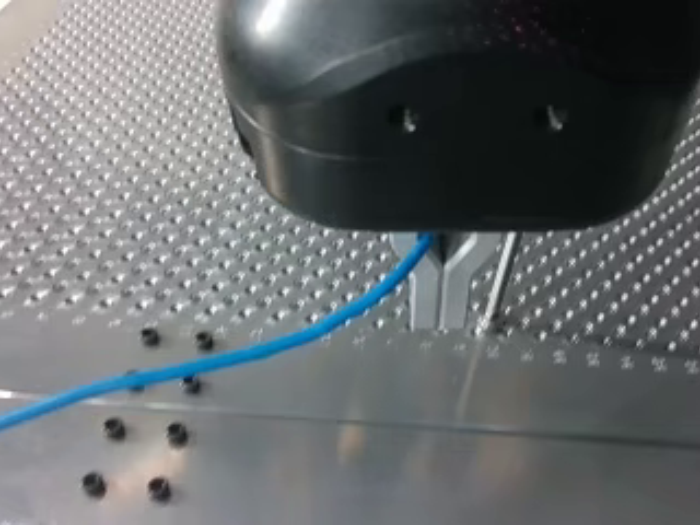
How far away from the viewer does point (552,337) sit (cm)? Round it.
approx. 40 centimetres

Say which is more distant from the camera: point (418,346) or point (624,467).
point (418,346)

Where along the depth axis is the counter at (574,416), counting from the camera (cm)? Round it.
approx. 36 centimetres

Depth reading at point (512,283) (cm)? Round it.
approx. 43 centimetres

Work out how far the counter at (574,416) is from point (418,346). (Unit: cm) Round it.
approx. 9 centimetres

